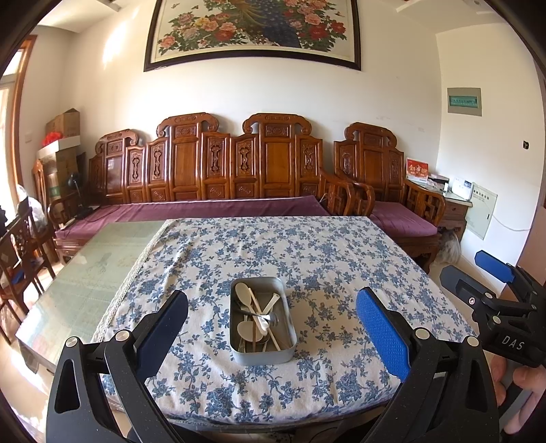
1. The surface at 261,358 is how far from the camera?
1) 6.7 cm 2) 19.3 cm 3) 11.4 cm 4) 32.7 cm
4
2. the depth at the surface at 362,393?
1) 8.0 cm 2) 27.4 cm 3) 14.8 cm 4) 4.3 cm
2
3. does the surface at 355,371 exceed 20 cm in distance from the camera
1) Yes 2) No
1
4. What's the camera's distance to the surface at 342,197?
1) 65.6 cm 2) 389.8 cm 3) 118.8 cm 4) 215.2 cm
3
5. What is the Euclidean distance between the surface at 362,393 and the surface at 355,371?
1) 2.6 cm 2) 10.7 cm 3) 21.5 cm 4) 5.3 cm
4
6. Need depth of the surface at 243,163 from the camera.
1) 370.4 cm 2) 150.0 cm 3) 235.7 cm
2
